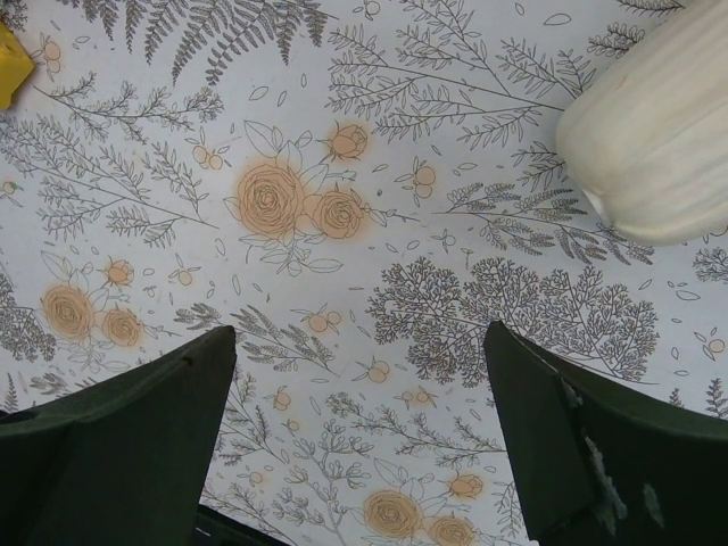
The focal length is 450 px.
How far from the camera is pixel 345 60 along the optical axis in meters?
0.23

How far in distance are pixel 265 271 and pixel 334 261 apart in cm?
4.4

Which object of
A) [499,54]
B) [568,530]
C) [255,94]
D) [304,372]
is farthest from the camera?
[304,372]

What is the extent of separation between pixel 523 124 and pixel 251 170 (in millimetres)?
147

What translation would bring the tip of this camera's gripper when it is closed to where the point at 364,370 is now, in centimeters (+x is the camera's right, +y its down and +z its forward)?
(0.1, 3.7, 12.4)

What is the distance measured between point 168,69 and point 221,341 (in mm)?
187

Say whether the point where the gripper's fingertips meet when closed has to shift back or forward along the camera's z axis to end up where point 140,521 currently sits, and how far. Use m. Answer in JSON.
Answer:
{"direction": "back", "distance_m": 0.062}

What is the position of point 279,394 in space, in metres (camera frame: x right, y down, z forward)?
(-0.055, 0.075, 0.289)

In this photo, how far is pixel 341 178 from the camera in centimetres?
24.4

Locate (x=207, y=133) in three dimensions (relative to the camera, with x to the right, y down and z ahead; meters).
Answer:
(-0.089, -0.082, 0.251)

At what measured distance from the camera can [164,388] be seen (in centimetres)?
9.6

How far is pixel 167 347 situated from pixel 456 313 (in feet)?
0.62

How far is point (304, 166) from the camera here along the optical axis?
24.6 cm

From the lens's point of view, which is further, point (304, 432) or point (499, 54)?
point (304, 432)

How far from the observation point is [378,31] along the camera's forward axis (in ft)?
0.72

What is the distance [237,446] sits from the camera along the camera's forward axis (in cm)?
30.8

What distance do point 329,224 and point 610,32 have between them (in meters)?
0.16

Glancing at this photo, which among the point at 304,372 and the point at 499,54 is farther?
the point at 304,372

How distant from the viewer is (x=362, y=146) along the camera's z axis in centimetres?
23.7

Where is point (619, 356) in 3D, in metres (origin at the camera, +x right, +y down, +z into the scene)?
(0.138, 0.043, 0.241)

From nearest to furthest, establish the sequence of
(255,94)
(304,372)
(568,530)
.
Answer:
(568,530) < (255,94) < (304,372)

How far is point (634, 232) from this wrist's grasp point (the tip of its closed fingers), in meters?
0.11

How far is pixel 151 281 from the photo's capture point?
28.5 centimetres

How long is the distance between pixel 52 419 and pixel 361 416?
22.5 centimetres

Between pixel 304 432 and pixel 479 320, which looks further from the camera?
pixel 304 432

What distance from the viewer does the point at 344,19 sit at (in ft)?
0.73

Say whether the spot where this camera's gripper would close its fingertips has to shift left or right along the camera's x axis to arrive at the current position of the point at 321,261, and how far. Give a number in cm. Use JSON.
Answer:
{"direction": "left", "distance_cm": 2.4}
